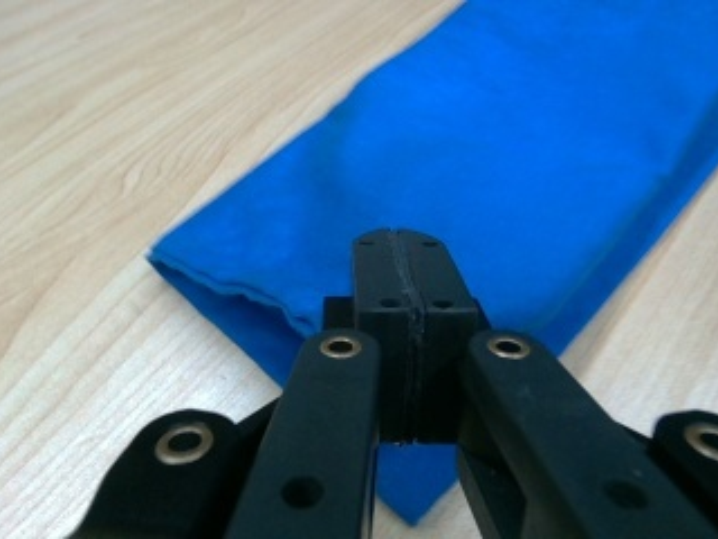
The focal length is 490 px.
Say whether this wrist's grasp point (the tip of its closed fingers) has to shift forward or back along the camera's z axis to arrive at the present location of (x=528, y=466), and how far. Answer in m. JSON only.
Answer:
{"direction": "back", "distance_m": 0.057}

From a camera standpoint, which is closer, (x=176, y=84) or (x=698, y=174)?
(x=698, y=174)

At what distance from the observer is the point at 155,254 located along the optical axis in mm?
182

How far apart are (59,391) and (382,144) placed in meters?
0.158

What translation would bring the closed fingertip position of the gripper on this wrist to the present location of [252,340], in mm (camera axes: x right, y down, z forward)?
(-45, 18, 52)

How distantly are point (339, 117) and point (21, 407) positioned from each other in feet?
0.561

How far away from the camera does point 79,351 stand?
0.166 meters

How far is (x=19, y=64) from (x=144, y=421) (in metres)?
0.249

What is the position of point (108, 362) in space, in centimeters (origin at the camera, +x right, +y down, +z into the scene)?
(-8.5, 3.2, 16.3)

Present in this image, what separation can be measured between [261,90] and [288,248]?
10.8cm

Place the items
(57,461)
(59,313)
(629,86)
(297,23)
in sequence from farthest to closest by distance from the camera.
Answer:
(297,23) > (629,86) > (59,313) > (57,461)

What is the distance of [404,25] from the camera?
282 mm

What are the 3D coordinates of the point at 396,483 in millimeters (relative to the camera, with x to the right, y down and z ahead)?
(9, 53, 121)

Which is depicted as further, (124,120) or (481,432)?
(124,120)

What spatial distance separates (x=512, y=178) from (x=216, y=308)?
130 mm

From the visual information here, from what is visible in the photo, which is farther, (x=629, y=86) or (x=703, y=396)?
(x=629, y=86)

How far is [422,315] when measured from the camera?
8.4cm

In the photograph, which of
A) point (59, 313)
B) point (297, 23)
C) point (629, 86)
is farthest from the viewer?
point (297, 23)

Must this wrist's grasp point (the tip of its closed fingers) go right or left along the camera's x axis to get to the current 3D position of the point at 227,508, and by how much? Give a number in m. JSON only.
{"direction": "left", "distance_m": 0.024}

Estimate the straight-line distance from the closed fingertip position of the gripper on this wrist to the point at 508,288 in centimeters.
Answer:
7.3

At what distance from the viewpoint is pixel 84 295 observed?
0.180 metres

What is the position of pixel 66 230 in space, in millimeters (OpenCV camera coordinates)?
(-122, -16, 200)

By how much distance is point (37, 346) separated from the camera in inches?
6.60

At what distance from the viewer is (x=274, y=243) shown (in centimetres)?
18.8

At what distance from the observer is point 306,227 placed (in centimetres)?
19.2

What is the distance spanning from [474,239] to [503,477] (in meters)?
0.124

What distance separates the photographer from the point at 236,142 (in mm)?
227
